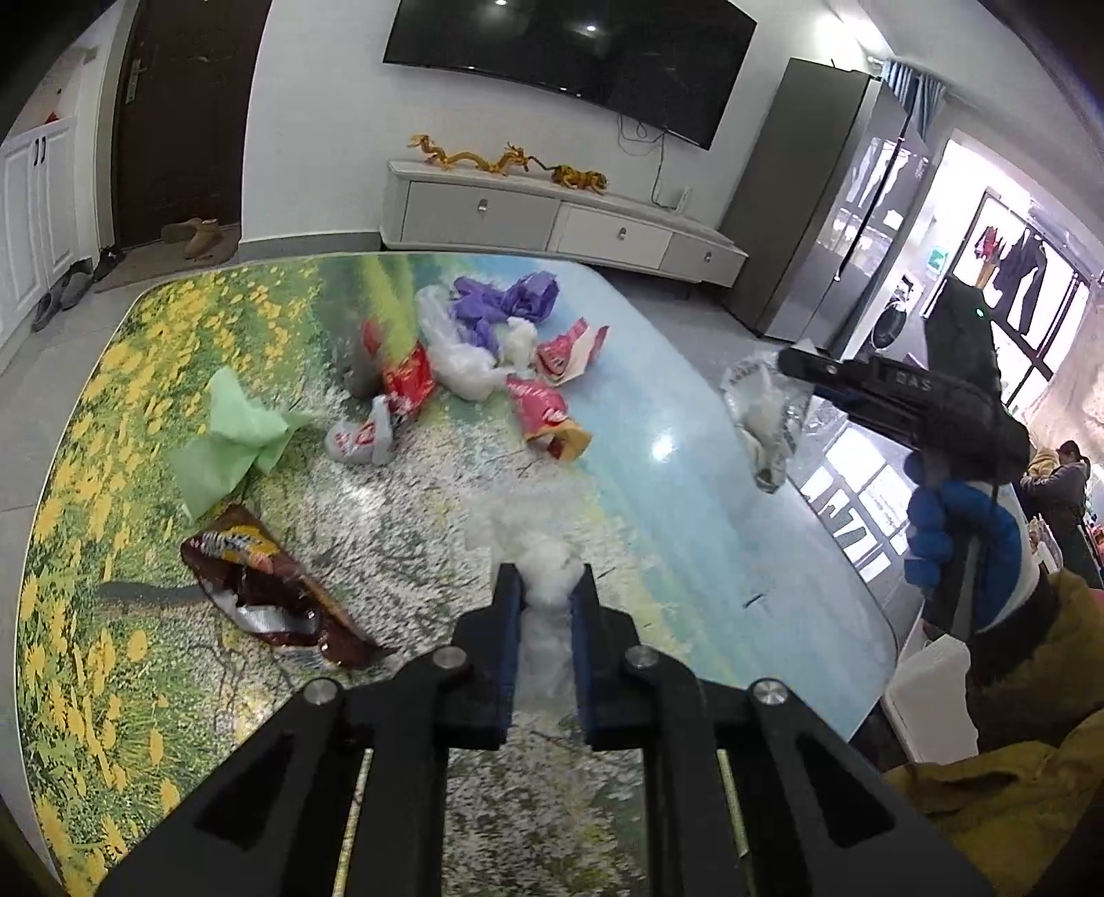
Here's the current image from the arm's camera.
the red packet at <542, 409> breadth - 31 millimeters
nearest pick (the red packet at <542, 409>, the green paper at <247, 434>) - the green paper
